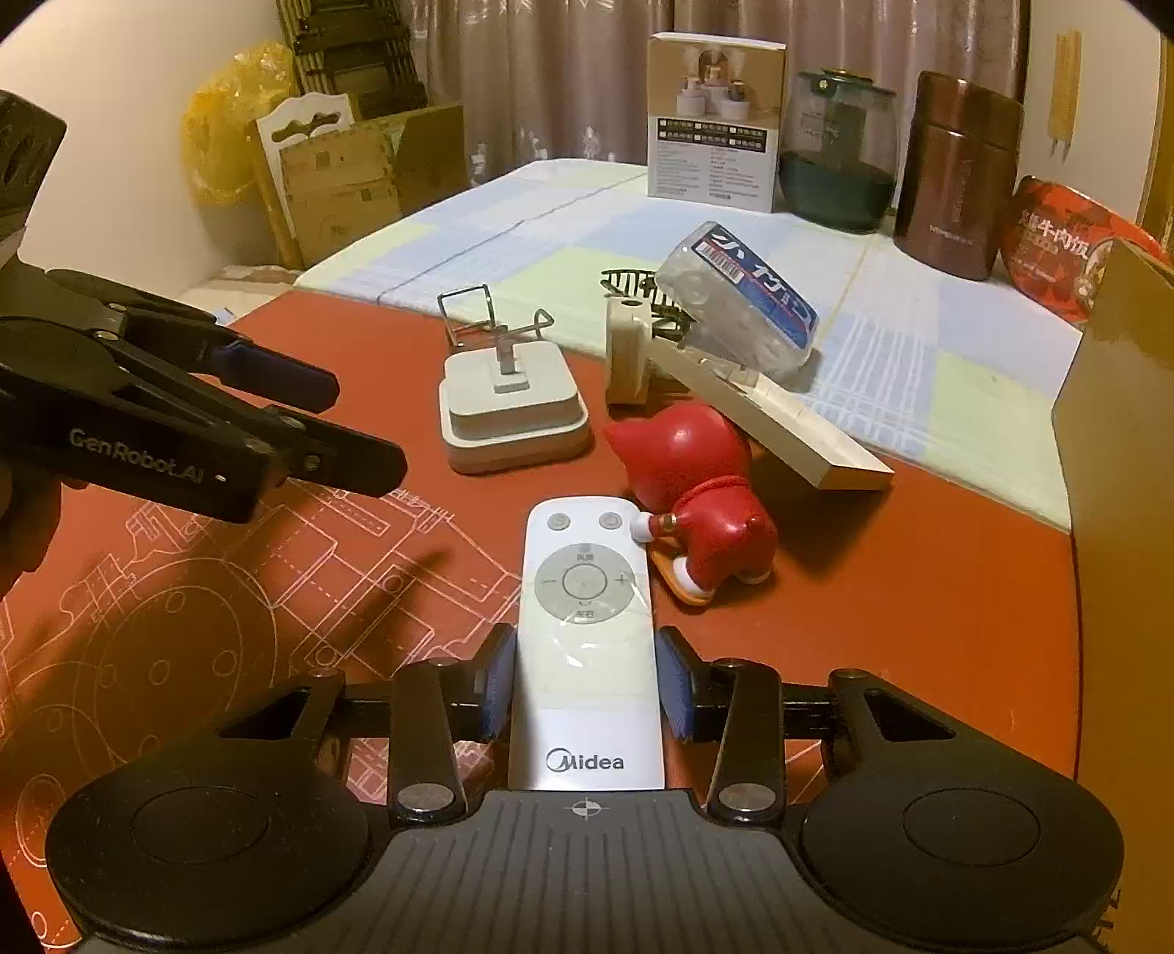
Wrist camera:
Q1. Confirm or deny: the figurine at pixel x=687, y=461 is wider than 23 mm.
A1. Yes.

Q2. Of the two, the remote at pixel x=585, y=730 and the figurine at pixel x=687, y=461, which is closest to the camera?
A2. The remote, it seems.

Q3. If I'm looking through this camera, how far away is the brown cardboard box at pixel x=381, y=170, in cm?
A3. Somewhere near 92.2 cm.

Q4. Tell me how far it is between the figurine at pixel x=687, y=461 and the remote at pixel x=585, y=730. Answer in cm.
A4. They're about 9.4 cm apart.

